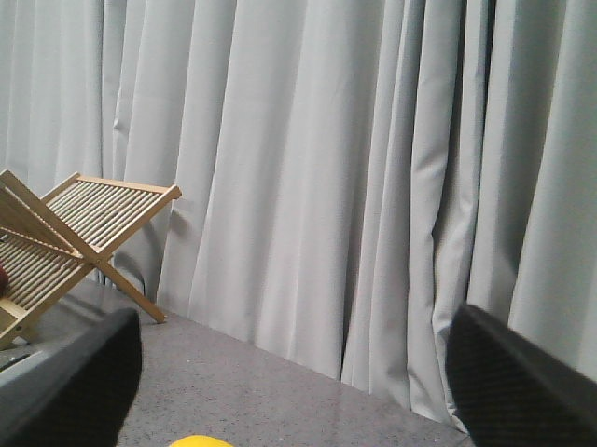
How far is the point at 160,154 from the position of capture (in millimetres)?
1019

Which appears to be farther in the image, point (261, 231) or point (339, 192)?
point (261, 231)

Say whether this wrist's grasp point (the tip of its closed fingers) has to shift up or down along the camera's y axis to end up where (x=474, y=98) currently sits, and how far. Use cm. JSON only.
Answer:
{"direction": "up", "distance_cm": 17.9}

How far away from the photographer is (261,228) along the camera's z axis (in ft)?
2.823

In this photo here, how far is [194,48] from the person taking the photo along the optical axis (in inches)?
36.54

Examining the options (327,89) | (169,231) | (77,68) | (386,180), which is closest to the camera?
(386,180)

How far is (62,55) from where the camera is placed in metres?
1.272

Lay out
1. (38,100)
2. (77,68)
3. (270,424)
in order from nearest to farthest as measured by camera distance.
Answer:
(270,424) < (77,68) < (38,100)

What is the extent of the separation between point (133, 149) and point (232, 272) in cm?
40.5

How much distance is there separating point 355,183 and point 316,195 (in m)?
0.067

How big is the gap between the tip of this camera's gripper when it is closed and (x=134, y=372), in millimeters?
41

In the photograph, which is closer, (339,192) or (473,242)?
(473,242)

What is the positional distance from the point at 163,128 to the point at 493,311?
0.766 m

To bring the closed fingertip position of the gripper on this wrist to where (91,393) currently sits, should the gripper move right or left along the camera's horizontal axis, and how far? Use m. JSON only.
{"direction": "left", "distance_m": 0.041}

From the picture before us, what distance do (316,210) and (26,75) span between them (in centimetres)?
117.6

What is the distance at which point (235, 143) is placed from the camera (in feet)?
2.834

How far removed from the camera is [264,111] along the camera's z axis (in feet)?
2.756

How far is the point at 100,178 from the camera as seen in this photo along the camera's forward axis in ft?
3.656

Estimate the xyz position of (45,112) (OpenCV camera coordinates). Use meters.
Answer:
(-0.755, -0.299, 1.356)

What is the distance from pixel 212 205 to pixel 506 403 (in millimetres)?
835

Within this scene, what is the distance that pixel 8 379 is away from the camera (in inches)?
8.37

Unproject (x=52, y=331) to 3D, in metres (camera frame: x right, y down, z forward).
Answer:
(-0.436, 0.206, 0.806)

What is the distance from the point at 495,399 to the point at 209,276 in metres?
0.847

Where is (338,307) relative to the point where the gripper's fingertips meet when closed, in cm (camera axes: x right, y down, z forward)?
(5.8, 12.1, 62.2)

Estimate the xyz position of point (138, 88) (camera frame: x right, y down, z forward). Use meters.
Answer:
(-0.367, -0.281, 1.033)

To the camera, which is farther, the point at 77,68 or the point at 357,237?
the point at 77,68

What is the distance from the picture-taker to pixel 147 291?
1.060 metres
